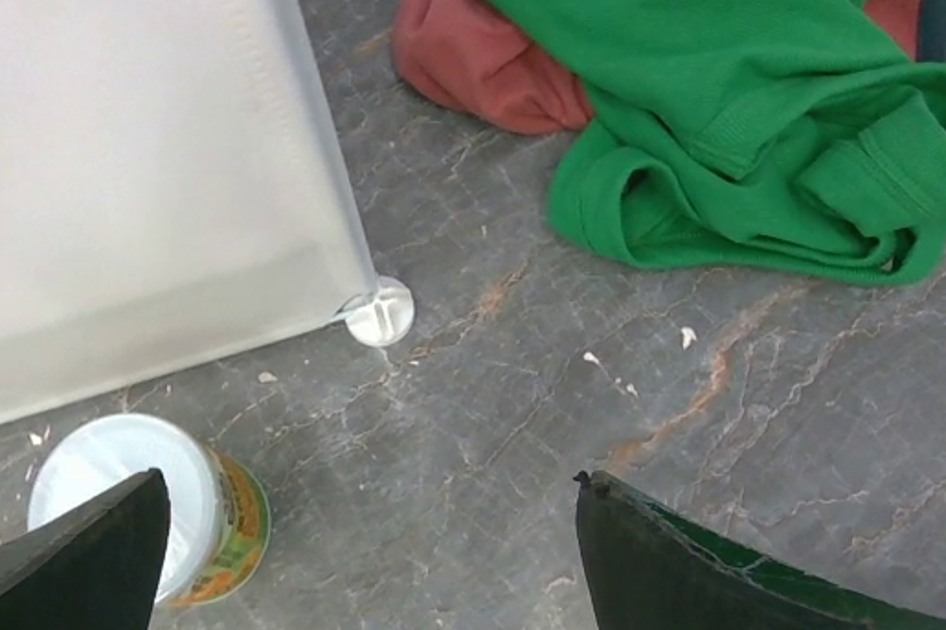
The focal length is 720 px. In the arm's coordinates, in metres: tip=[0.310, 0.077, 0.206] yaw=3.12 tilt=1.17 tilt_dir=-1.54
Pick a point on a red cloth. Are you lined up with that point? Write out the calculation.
Red cloth: pixel (461, 54)
Going straight down, the gripper lands at: (427, 562)
Gap right in the picture ≈ 0.026 m
Gap up in the picture ≈ 0.240 m
Picture right, in the arm's axes = (cos(yaw), sin(yaw)) = (cos(3.12), sin(3.12)) = (-1.000, 0.022)
Picture up, in the arm's axes = (-sin(yaw), cos(yaw)) = (-0.022, -1.000)
Move = gap right × picture right + gap up × picture up = 0.026 × (-1.000, 0.022) + 0.240 × (-0.022, -1.000) = (-0.031, -0.239) m
Goal = tip + move = (0.310, 0.077) + (-0.031, -0.239) = (0.279, -0.162) m
Distance to move = √((-0.031)² + (-0.239)²) = 0.241 m
Lined up (within 0.02 m)? 0.241 ≥ 0.02, so no
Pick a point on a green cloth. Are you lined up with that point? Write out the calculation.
Green cloth: pixel (768, 133)
Going straight down, the gripper lands at: (427, 562)
Gap right in the picture ≈ 0.152 m
Gap up in the picture ≈ 0.170 m
Picture right, in the arm's axes = (cos(yaw), sin(yaw)) = (cos(3.12), sin(3.12)) = (-1.000, 0.022)
Picture up, in the arm's axes = (-sin(yaw), cos(yaw)) = (-0.022, -1.000)
Move = gap right × picture right + gap up × picture up = 0.152 × (-1.000, 0.022) + 0.170 × (-0.022, -1.000) = (-0.156, -0.167) m
Goal = tip + move = (0.310, 0.077) + (-0.156, -0.167) = (0.154, -0.090) m
Distance to move = √((-0.156)² + (-0.167)²) = 0.229 m
Lined up (within 0.02 m)? 0.229 ≥ 0.02, so no
